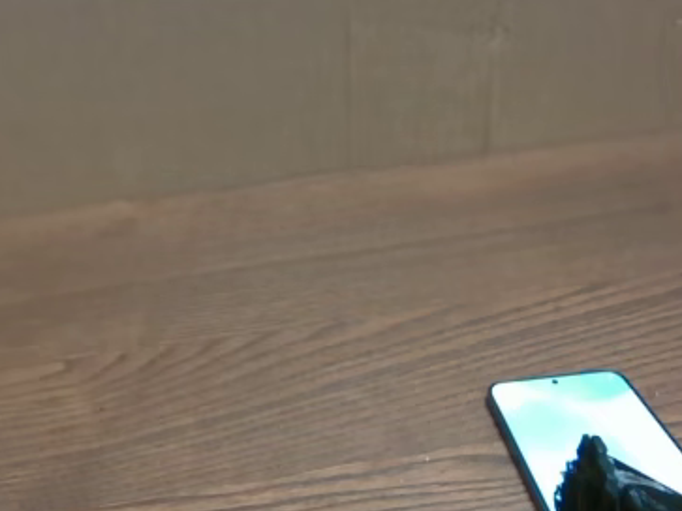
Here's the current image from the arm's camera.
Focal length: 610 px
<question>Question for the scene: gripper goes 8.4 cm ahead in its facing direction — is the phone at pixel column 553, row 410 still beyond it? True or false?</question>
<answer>True</answer>
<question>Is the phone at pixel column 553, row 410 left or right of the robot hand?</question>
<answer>Right</answer>
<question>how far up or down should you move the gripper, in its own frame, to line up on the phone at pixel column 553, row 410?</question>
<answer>Down 13.4 cm</answer>
